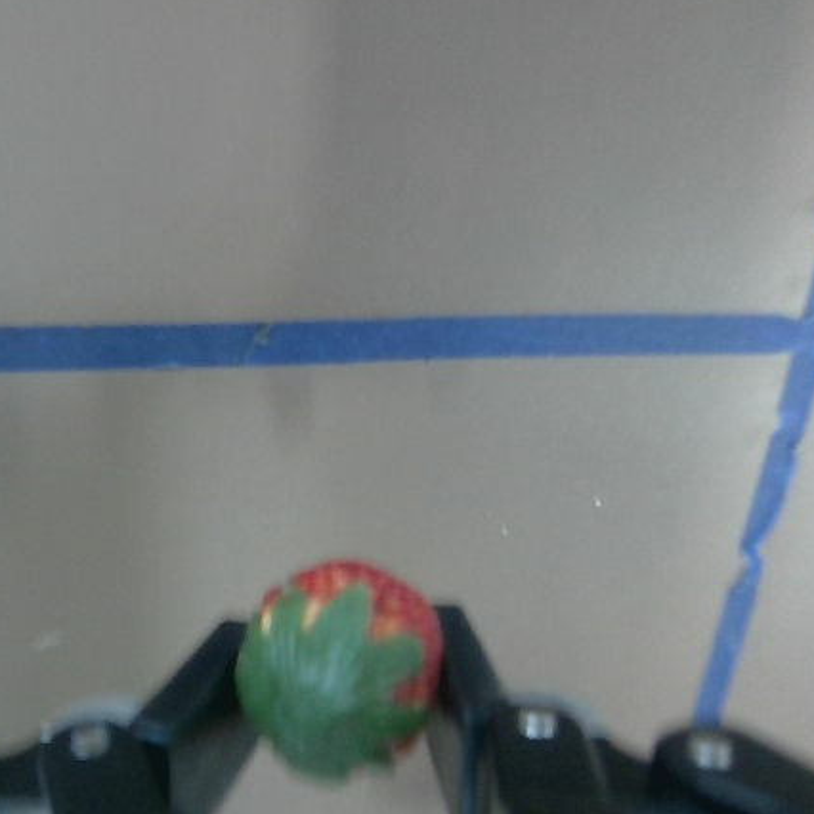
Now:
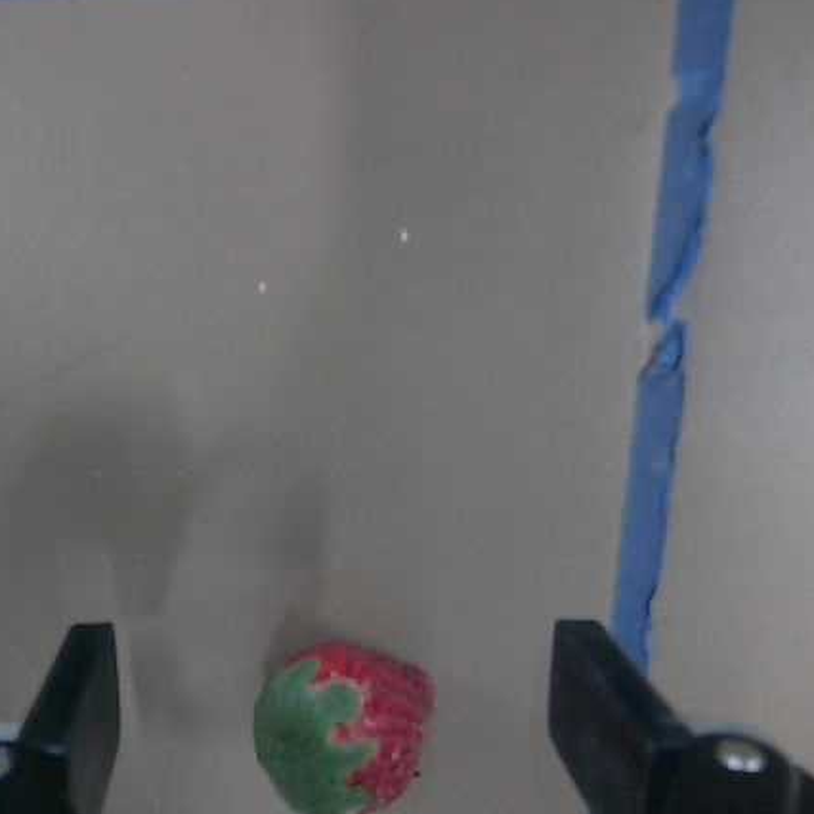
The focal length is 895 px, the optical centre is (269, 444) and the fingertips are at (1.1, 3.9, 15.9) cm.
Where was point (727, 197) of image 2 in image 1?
[801, 486]
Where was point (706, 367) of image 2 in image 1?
[772, 587]
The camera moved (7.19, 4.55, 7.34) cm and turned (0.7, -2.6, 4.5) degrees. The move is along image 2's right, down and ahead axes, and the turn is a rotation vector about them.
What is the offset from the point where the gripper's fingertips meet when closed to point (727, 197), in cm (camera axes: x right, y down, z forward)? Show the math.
Match in image 1: (801, 486)
Lens distortion: small
With the camera's turn undone = (801, 486) rotated by (-0.7, 2.6, -4.5) degrees = (860, 454)
Shift in y = 454 - 197 = 257 px
Pixels from centre = 454 - 444 = 10 px
Depth = (focal length × move down - pixels from centre × move ahead) / shift = (895 × 4.55 - 10 × 7.34) / 257 = (4072.25 - 73.4) / 257 = 3998.85 / 257 = 15.6 cm
Right of the camera = (x - centre x) × depth / focal length = (727 - 269) × 15.6 / 895 = 8.0 cm
Down from the camera = (y - centre y) × depth / focal length = (197 - 444) × 15.6 / 895 = -4.3 cm
From the fingertips = (right, down, depth) - fingertips = (8.0, -4.3, 15.6) - (1.1, 3.9, 15.9) = (6.9, -8.2, -0.3) cm
Between the fingers? no
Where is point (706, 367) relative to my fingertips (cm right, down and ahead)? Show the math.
Match in image 1: (772, 587)
Lens distortion: small
With the camera's turn undone = (772, 587) rotated by (-0.7, 2.6, -4.5) degrees = (838, 560)
Shift in y = 560 - 367 = 193 px
Pixels from centre = 560 - 444 = 116 px
Depth = (focal length × move down - pixels from centre × move ahead) / shift = (895 × 4.55 - 116 × 7.34) / 193 = (4072.25 - 851.44) / 193 = 3220.81 / 193 = 16.7 cm
Right of the camera = (x - centre x) × depth / focal length = (706 - 269) × 16.7 / 895 = 8.2 cm
Down from the camera = (y - centre y) × depth / focal length = (367 - 444) × 16.7 / 895 = -1.4 cm
From the fingertips = (right, down, depth) - fingertips = (8.2, -1.4, 16.7) - (1.1, 3.9, 15.9) = (7.1, -5.3, 0.8) cm
Between the fingers? no
